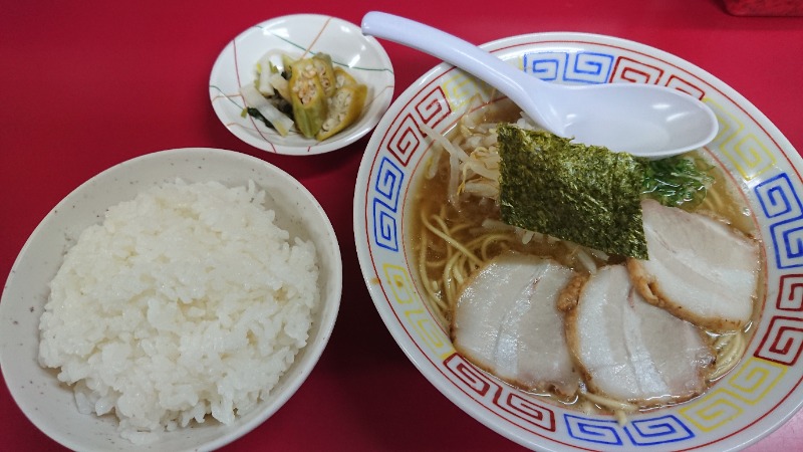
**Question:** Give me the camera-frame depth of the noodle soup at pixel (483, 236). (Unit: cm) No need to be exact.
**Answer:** 29

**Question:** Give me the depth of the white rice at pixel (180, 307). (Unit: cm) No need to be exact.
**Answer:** 24

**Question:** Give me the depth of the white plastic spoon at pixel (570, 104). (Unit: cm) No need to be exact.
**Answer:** 31

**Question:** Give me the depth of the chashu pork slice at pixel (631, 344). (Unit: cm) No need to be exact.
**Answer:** 25

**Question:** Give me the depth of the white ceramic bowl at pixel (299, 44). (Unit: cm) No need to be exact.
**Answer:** 35

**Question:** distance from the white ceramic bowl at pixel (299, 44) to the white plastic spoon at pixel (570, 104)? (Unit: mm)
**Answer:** 152

